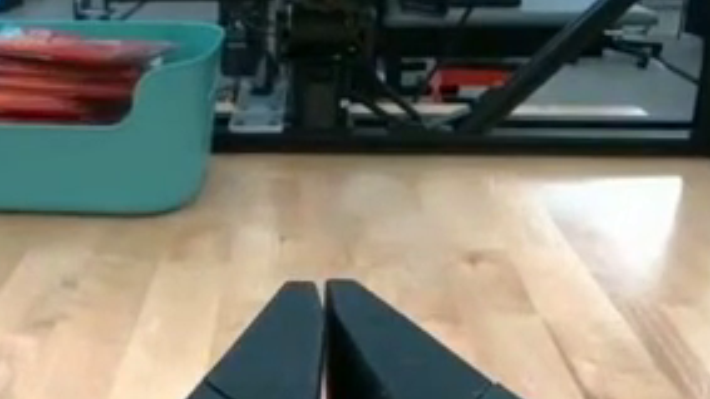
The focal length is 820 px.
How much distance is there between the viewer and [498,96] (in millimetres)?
752

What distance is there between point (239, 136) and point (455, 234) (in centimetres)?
24.7

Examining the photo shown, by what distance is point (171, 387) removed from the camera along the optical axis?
400 mm

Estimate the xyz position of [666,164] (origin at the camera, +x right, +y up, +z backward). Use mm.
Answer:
(271, 31, -759)

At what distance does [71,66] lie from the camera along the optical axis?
0.58 metres

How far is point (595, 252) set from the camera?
1.901ft

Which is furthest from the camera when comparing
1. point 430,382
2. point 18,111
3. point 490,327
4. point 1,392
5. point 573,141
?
point 573,141

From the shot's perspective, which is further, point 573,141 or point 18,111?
point 573,141

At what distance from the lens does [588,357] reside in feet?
1.48

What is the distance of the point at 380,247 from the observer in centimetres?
57.3

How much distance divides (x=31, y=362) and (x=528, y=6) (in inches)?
35.31

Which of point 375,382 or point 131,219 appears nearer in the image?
point 375,382

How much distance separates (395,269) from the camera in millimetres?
540

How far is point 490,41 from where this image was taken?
3.634ft

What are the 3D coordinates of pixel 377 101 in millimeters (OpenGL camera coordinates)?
(19, 93, -784)

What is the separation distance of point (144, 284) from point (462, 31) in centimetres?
70.8

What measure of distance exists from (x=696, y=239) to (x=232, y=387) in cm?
58.7

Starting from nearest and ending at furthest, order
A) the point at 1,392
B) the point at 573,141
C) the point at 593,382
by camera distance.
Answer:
the point at 1,392 → the point at 593,382 → the point at 573,141

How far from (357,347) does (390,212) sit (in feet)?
1.80

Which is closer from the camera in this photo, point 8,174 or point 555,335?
point 555,335

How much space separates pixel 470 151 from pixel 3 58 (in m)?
0.41

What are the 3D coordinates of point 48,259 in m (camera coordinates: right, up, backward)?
(-0.206, -0.041, -0.526)

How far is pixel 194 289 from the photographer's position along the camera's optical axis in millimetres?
499
